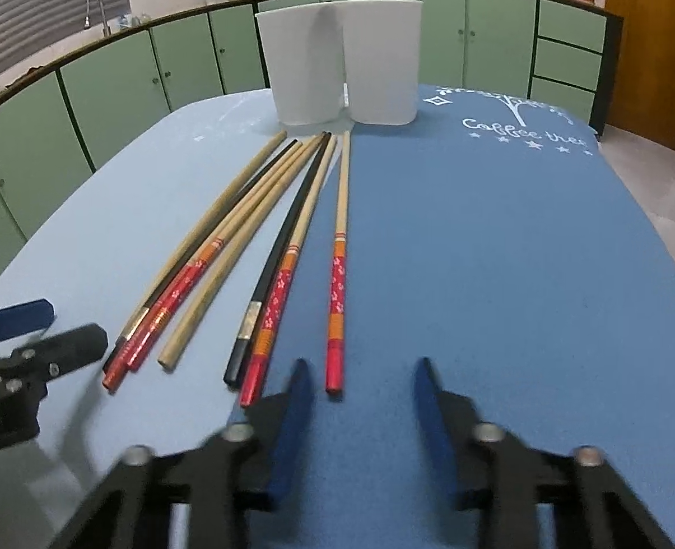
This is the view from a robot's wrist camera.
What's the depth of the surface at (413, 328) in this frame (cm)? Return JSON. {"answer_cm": 14.0}
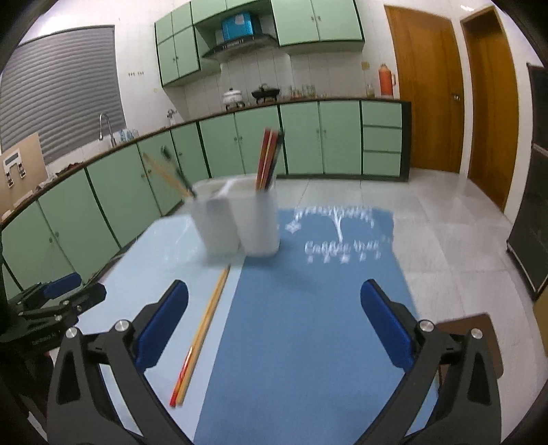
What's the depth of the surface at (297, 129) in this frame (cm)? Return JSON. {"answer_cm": 177.1}
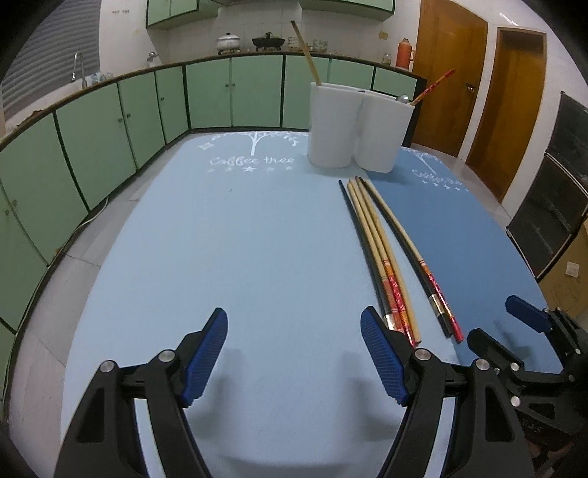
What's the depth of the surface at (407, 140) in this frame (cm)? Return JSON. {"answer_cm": 168.6}
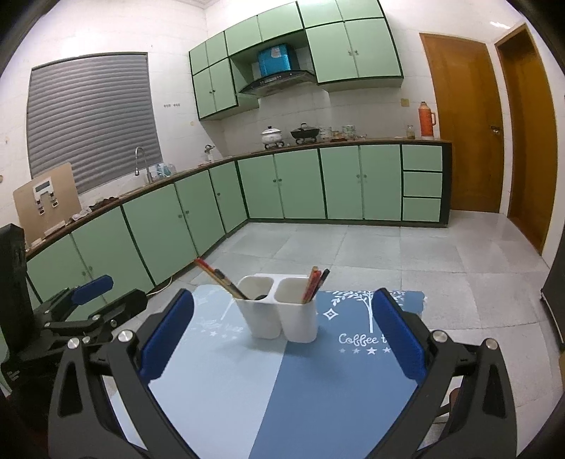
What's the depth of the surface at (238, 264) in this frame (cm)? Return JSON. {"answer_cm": 171.7}
